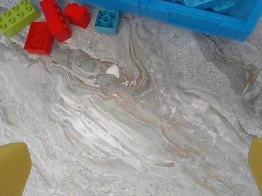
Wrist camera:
Prompt: Robot, is the blue bin at <199, 15> under 40 centimeters from your finger tips? Reply YES or NO.
Response: YES

